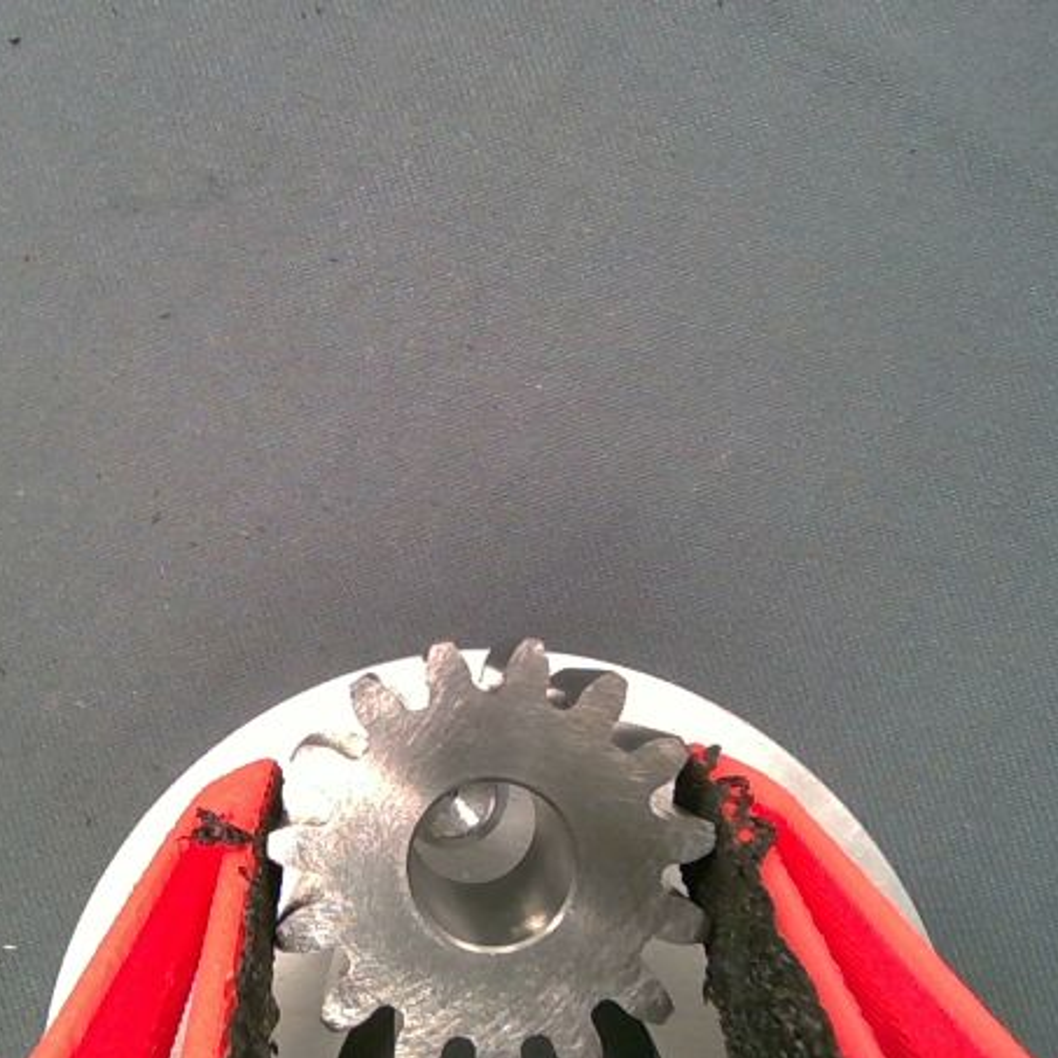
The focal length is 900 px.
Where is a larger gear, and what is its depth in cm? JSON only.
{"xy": [479, 851], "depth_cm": 8.6}
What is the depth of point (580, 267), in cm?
14.5
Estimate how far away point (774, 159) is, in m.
0.145
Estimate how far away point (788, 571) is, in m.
0.142
